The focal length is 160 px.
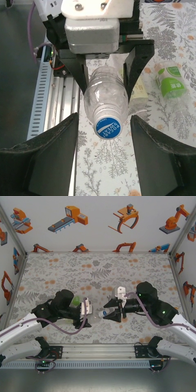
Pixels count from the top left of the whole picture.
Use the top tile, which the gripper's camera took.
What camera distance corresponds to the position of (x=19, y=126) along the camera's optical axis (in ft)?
1.459

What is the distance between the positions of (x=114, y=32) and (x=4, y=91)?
47.7 cm

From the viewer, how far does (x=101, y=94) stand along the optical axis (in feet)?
0.628

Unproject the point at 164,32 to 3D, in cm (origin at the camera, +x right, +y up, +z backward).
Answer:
(24.3, 24.0, -56.9)

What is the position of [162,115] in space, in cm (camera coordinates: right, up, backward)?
(17.8, -4.9, -43.6)

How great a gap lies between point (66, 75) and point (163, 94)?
11.47 inches

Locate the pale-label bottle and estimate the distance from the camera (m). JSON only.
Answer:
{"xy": [139, 89], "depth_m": 0.415}

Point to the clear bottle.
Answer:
(105, 94)

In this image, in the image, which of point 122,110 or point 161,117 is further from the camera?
point 161,117

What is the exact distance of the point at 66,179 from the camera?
110 millimetres

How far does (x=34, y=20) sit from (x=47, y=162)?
0.673 meters

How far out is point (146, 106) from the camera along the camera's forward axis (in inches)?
17.77

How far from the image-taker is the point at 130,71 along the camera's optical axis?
21.4cm

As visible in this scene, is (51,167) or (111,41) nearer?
(51,167)

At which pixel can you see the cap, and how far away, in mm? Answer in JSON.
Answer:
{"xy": [108, 127], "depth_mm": 158}

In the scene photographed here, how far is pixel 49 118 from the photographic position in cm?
45.0

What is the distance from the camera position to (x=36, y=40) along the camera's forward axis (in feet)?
1.893

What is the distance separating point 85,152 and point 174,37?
49.0 cm

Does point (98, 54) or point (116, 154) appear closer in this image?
point (98, 54)

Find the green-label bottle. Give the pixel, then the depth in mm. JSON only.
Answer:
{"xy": [171, 84], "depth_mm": 413}

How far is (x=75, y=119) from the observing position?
0.136 metres
